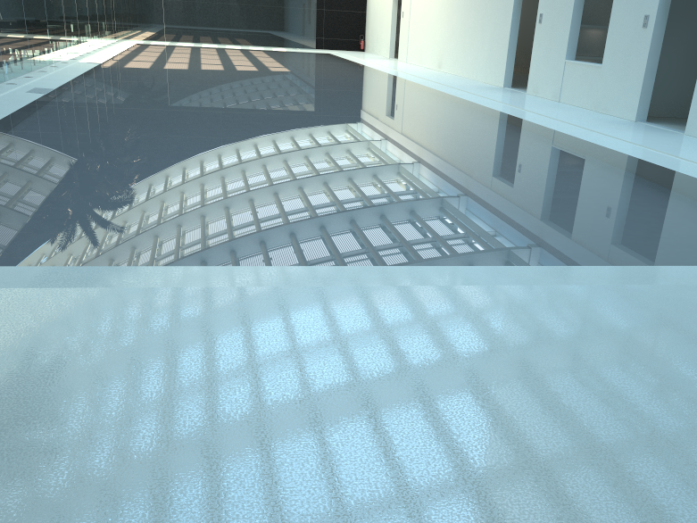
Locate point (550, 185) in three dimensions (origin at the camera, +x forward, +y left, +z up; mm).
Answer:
(8879, -2219, 813)

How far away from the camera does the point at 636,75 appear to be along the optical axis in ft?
51.6

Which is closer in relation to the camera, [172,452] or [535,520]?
[535,520]

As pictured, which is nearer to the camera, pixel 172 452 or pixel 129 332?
pixel 172 452

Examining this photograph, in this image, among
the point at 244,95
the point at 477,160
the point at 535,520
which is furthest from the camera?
the point at 244,95

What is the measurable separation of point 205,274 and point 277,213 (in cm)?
189

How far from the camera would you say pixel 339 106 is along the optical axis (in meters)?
15.8

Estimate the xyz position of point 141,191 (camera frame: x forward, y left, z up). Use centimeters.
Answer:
(747, 189, 61)

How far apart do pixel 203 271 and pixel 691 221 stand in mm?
4730

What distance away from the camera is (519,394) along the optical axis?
345 centimetres

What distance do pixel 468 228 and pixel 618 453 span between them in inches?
153

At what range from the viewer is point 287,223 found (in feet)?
21.5

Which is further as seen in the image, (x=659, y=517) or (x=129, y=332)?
(x=129, y=332)

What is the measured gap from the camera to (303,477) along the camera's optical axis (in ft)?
8.80

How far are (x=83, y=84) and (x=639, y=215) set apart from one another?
43.1ft

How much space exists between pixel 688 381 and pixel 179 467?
2444mm

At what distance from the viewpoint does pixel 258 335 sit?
4.01 metres

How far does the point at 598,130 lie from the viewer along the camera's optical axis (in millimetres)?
13855

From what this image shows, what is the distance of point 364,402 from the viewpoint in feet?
10.8

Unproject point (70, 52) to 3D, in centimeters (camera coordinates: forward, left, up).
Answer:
(2507, 819, 600)

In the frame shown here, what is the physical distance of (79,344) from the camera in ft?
12.4

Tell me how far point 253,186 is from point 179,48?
29066 mm

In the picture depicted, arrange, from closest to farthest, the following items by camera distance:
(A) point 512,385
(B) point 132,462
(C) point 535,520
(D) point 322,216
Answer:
(C) point 535,520
(B) point 132,462
(A) point 512,385
(D) point 322,216
